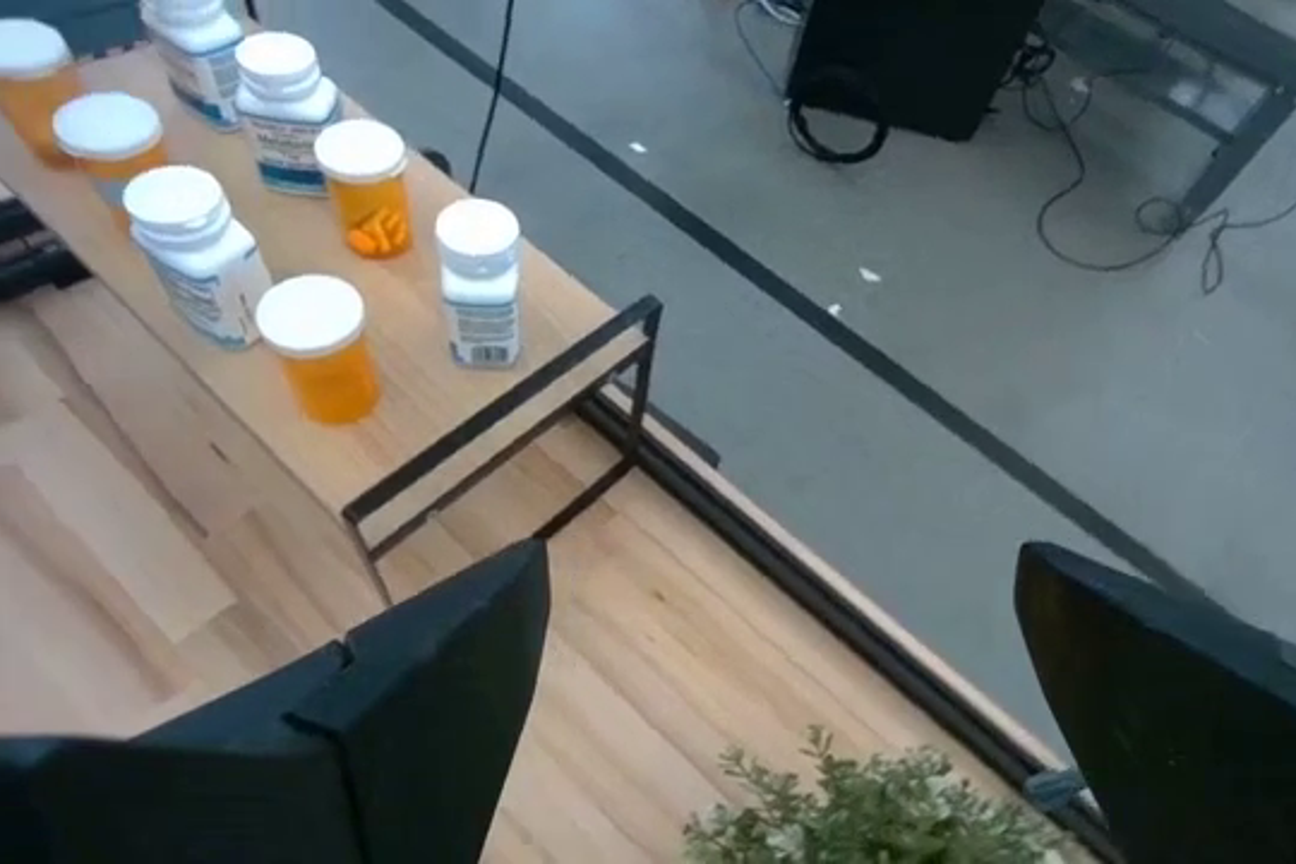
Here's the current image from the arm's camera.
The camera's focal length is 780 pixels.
To put the white bottle at (193,241) dead centre, is aiming the camera a bit more to the left the correct fix?
Yes
Mirror this picture across its vertical midline: is the white cap at (310,313) now right or left of centre?
Right
